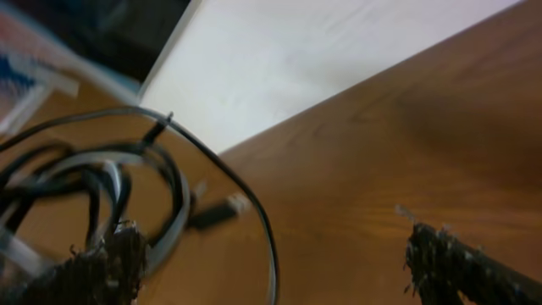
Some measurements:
point-to-point distance the surface at (218,39)–the surface at (380,103) - 38.5 centimeters
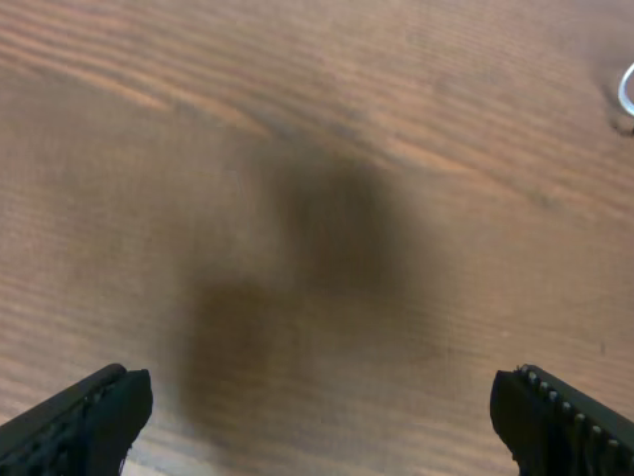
point-to-point distance the surface at (221,438)–the surface at (235,49) - 22.1 centimeters
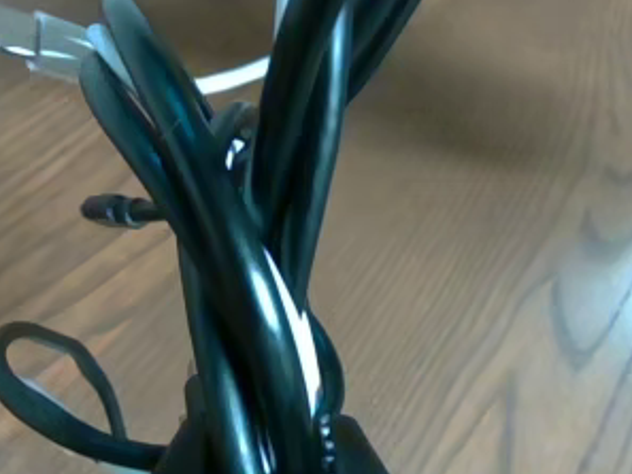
point-to-point distance the surface at (592,237)–the surface at (296,28) - 46.7 centimeters
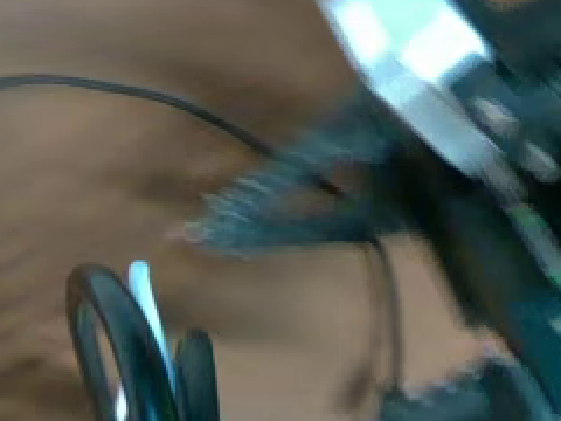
point-to-point distance the surface at (445,118)–the surface at (435,373) - 23.9 centimeters
